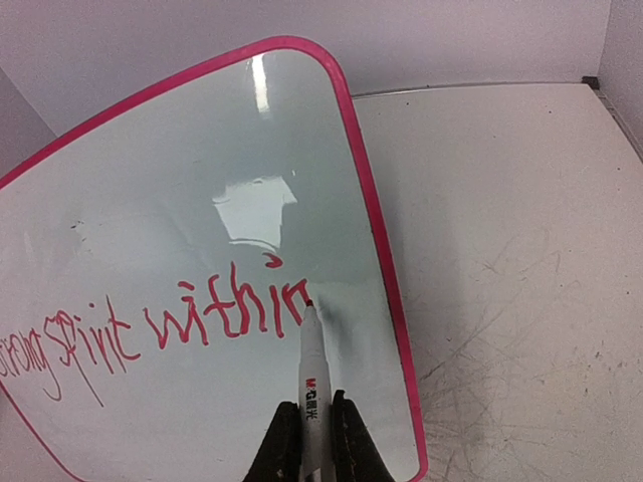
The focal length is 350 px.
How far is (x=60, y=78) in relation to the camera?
21.15 inches

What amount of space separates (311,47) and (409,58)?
0.428 metres

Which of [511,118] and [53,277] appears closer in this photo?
[53,277]

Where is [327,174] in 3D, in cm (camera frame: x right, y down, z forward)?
(0.5, -2.8, 14.4)

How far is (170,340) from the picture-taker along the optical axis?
0.572ft

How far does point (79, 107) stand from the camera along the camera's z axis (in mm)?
607

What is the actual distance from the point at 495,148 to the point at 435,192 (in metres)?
0.107

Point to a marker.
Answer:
(312,363)

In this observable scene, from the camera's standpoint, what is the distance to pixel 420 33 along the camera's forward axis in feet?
1.422

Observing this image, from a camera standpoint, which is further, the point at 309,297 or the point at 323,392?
the point at 309,297

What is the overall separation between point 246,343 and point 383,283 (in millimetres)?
75

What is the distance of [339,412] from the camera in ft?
0.270

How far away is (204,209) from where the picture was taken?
152 mm

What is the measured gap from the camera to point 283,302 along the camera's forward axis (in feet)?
0.532

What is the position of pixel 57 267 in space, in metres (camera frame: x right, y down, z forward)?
(-0.156, 0.016, 0.170)

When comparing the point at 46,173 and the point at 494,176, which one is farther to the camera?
the point at 494,176

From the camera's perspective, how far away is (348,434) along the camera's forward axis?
0.233 ft

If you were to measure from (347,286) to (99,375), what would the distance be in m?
0.177
